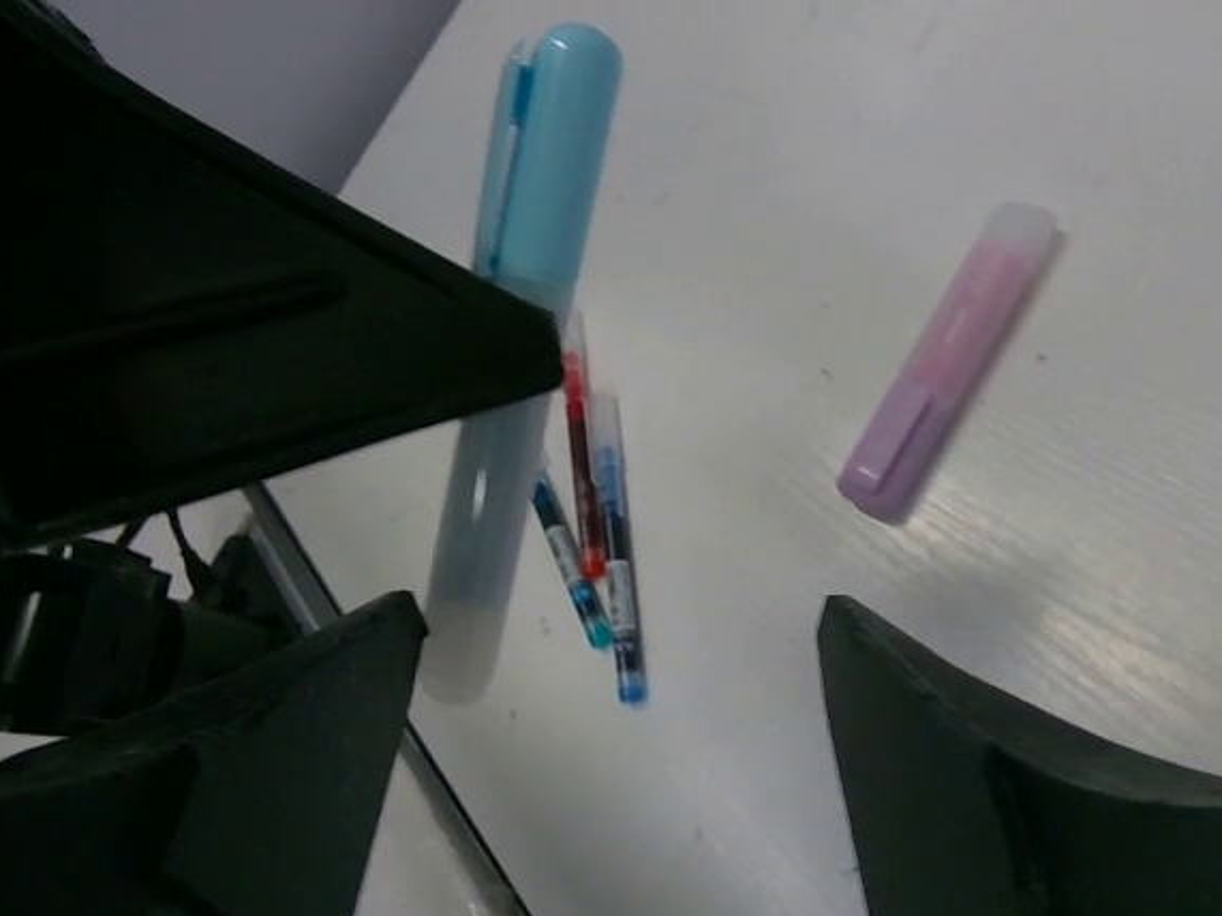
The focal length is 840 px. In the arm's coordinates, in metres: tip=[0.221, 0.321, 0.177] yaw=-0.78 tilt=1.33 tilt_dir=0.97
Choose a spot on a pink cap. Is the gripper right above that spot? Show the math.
Pink cap: pixel (897, 448)
Spot straight below the gripper: (918, 727)
Gap right in the picture ≈ 0.007 m (as if seen from straight overhead; perspective puts the point's pixel left of the landing spot)
Gap up in the picture ≈ 0.094 m
Picture right, in the arm's axes = (cos(yaw), sin(yaw)) = (cos(-0.78), sin(-0.78)) = (0.711, -0.703)
Picture up, in the arm's axes = (-sin(yaw), cos(yaw)) = (0.703, 0.711)
Move = gap right × picture right + gap up × picture up = 0.007 × (0.711, -0.703) + 0.094 × (0.703, 0.711) = (0.071, 0.062) m
New position = tip + move = (0.221, 0.321) + (0.071, 0.062) = (0.292, 0.383) m
Distance to move = √(0.071² + 0.062²) = 0.094 m
Lined up (within 0.02 m)? 0.094 ≥ 0.02, so no
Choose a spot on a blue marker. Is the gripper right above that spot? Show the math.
Blue marker: pixel (608, 439)
Spot straight below the gripper: (918, 727)
Gap right in the picture ≈ -0.122 m
Gap up in the picture ≈ 0.136 m
Picture right, in the arm's axes = (cos(yaw), sin(yaw)) = (cos(-0.78), sin(-0.78)) = (0.711, -0.703)
Picture up, in the arm's axes = (-sin(yaw), cos(yaw)) = (0.703, 0.711)
Move = gap right × picture right + gap up × picture up = -0.122 × (0.711, -0.703) + 0.136 × (0.703, 0.711) = (0.009, 0.182) m
New position = tip + move = (0.221, 0.321) + (0.009, 0.182) = (0.230, 0.503) m
Distance to move = √(0.009² + 0.182²) = 0.182 m
Lined up (within 0.02 m)? 0.182 ≥ 0.02, so no
